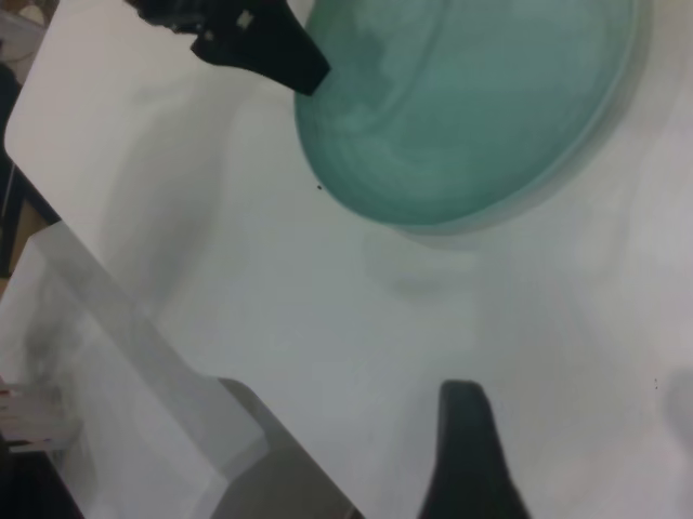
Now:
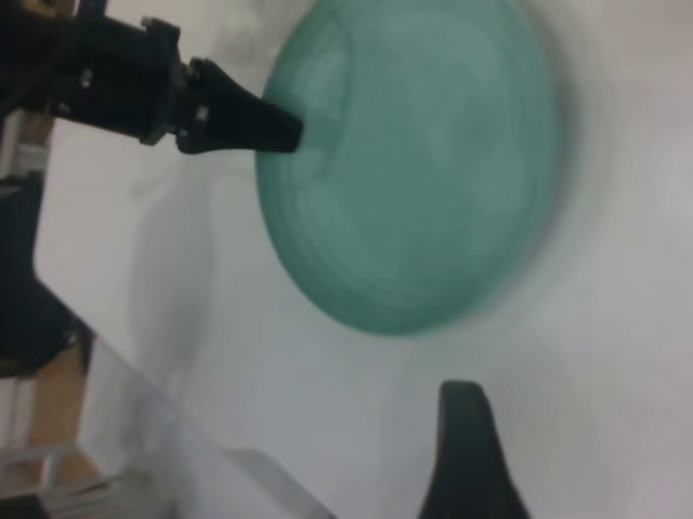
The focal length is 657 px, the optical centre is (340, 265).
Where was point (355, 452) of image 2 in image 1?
[354, 401]
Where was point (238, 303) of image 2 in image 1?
[245, 221]
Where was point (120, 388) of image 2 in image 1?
[42, 296]
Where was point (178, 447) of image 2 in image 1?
[94, 368]
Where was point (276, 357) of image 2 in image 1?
[279, 286]
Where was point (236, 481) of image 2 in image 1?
[152, 415]
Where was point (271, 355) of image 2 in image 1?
[273, 283]
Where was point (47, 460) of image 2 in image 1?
out of view
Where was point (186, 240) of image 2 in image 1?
[195, 143]
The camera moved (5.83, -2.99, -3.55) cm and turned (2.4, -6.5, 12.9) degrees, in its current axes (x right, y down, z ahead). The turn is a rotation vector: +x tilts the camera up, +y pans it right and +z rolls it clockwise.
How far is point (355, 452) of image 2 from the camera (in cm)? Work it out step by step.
In image 1: (354, 401)
Lens distortion: small
Corrected for the turn = (354, 401) rotated by (-2.4, 6.5, -12.9) degrees = (463, 416)
Disparity in x = 463 − 355 = 108 px
Pixels from centre = 463 − 340 = 123 px
Depth = (focal length × move right − pixels from centre × move ahead) ÷ disparity = (657 × 5.83 − 123 × (-3.55)) ÷ 108 = (3830.31 − (-436.65)) ÷ 108 = 4266.96 ÷ 108 = 39.5 cm
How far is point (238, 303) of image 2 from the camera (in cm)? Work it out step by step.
In image 1: (245, 221)
Lens distortion: small
Corrected for the turn = (245, 221) rotated by (-2.4, 6.5, -12.9) degrees = (315, 262)
Disparity in x = 315 − 238 = 77 px
Pixels from centre = 315 − 340 = -25 px
Depth = (focal length × move right − pixels from centre × move ahead) ÷ disparity = (657 × 5.83 − (-25) × (-3.55)) ÷ 77 = (3830.31 − 88.75) ÷ 77 = 3741.56 ÷ 77 = 48.6 cm
